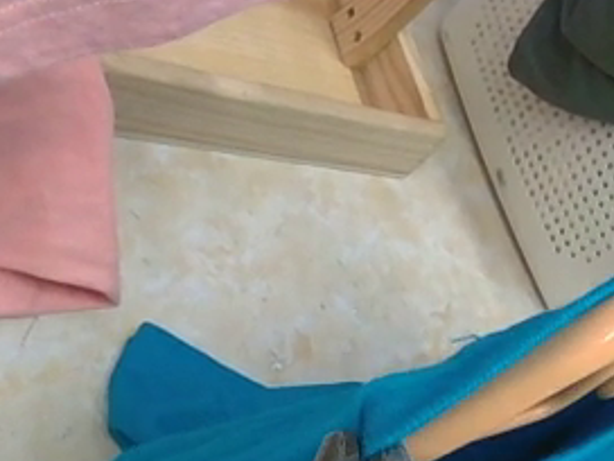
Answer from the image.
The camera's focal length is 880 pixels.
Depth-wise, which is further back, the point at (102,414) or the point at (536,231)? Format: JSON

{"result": "point at (536,231)"}

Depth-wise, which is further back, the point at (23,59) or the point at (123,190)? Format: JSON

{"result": "point at (123,190)"}

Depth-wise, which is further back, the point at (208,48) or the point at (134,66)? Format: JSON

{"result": "point at (208,48)"}

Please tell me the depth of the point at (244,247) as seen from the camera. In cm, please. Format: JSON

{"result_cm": 56.1}

